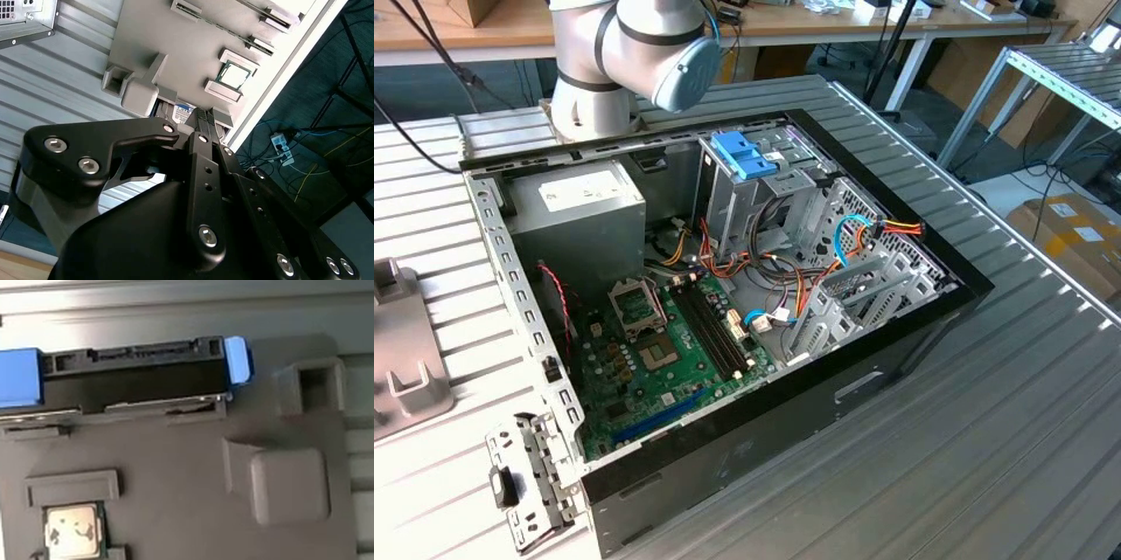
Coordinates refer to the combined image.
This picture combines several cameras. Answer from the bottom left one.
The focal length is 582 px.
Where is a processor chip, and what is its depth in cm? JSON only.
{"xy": [73, 532], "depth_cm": 35.1}
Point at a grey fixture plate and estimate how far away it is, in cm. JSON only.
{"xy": [163, 494], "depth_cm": 36.1}
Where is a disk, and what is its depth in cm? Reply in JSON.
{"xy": [88, 377], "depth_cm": 21.2}
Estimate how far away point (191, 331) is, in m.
0.369
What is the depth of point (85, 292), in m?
0.368
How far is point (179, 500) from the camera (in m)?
0.361
